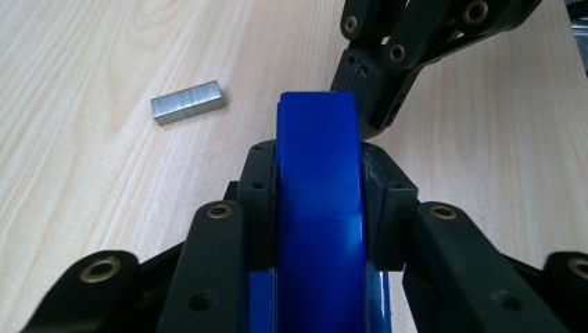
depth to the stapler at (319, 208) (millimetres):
73
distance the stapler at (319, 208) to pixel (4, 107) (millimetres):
201
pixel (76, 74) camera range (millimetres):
178
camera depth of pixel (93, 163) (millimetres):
151
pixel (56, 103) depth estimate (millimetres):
169
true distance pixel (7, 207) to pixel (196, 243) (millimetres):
147
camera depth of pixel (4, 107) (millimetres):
170
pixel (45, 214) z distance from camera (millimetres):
141
